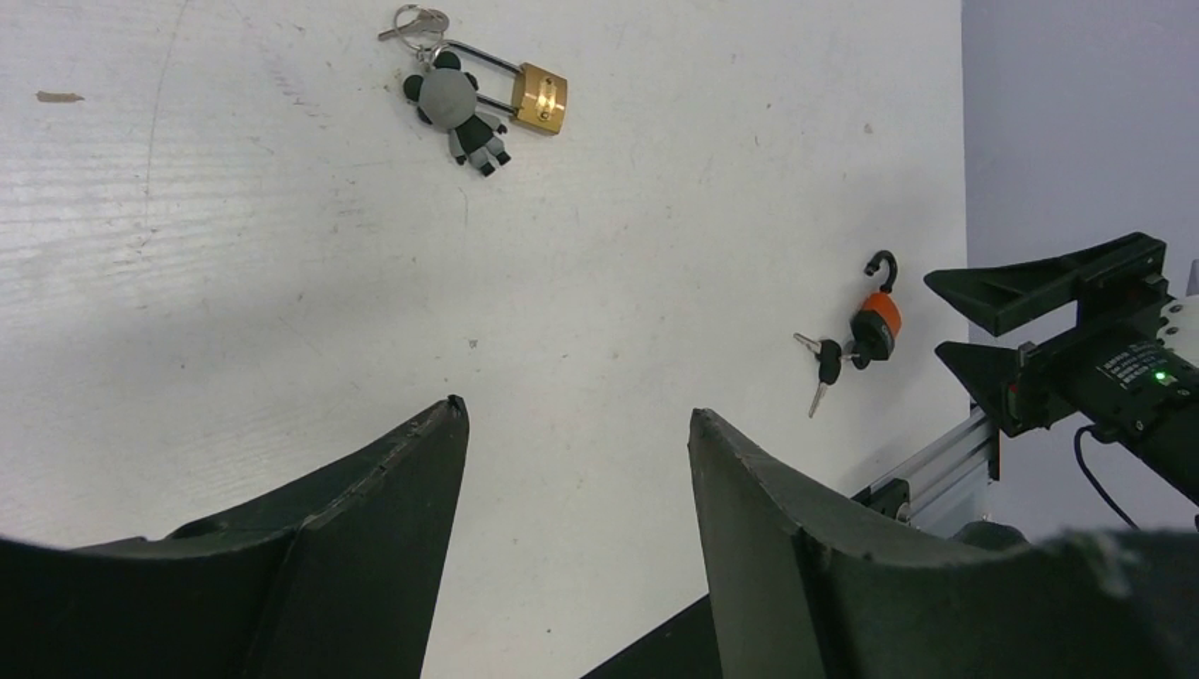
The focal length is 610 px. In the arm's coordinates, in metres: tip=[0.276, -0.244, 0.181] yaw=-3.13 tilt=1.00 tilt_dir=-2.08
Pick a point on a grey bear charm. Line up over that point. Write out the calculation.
Grey bear charm: pixel (455, 106)
Spot straight below the gripper: (363, 362)
Offset right in the image ≈ 0.037 m
Offset up in the image ≈ 0.119 m
Image right, in the arm's axes = (cos(yaw), sin(yaw)) = (cos(-3.13), sin(-3.13)) = (-1.000, -0.012)
Image up, in the arm's axes = (-sin(yaw), cos(yaw)) = (0.012, -1.000)
Move = offset right × image right + offset up × image up = 0.037 × (-1.000, -0.012) + 0.119 × (0.012, -1.000) = (-0.036, -0.119) m
New position = tip + move = (0.276, -0.244) + (-0.036, -0.119) = (0.240, -0.363) m
Distance to move = √((-0.036)² + (-0.119)²) = 0.124 m
Lined up before moving (within 0.02 m)? 0.124 ≥ 0.02, so no
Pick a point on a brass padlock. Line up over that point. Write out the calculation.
Brass padlock: pixel (540, 96)
Spot straight below the gripper: (363, 362)
Offset right in the image ≈ 0.087 m
Offset up in the image ≈ 0.134 m
Image right, in the arm's axes = (cos(yaw), sin(yaw)) = (cos(-3.13), sin(-3.13)) = (-1.000, -0.012)
Image up, in the arm's axes = (-sin(yaw), cos(yaw)) = (0.012, -1.000)
Move = offset right × image right + offset up × image up = 0.087 × (-1.000, -0.012) + 0.134 × (0.012, -1.000) = (-0.085, -0.135) m
New position = tip + move = (0.276, -0.244) + (-0.085, -0.135) = (0.191, -0.379) m
Distance to move = √((-0.085)² + (-0.135)²) = 0.160 m
Lined up before moving (within 0.02 m)? 0.160 ≥ 0.02, so no
